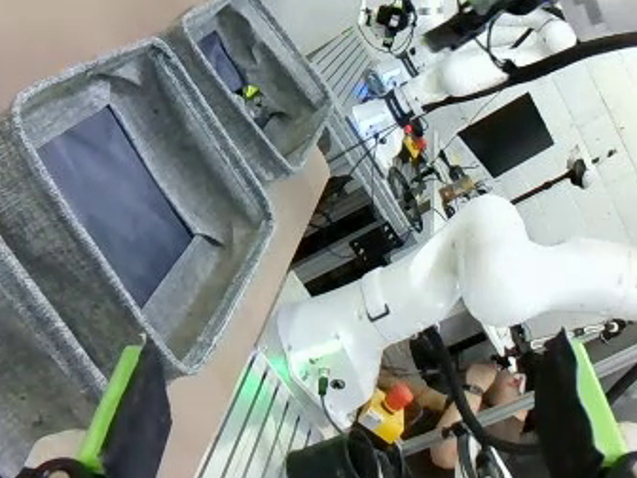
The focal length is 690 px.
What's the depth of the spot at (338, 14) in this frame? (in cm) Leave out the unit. 351.3
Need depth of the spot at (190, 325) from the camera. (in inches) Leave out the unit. 22.2
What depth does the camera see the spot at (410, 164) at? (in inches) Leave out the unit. 94.2
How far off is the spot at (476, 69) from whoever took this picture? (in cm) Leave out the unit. 194.7
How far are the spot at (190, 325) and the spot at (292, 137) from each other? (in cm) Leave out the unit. 45.2
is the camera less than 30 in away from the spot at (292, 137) No
